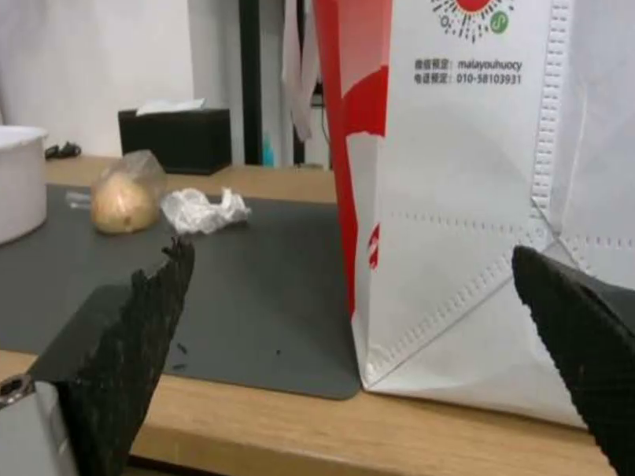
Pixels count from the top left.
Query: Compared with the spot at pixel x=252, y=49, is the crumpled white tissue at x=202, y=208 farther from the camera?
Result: nope
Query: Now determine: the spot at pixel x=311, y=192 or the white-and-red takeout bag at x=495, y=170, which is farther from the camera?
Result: the spot at pixel x=311, y=192
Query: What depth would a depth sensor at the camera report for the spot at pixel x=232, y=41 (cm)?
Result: about 109.5 cm
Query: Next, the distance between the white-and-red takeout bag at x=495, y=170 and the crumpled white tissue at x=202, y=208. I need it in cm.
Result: about 37.8 cm
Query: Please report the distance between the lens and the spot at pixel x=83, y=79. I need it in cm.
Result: about 96.9 cm
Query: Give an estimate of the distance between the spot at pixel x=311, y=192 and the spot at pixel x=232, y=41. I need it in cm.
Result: about 59.6 cm
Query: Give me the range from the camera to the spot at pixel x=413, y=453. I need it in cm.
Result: about 22.0 cm
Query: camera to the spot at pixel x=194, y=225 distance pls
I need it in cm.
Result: about 49.3 cm
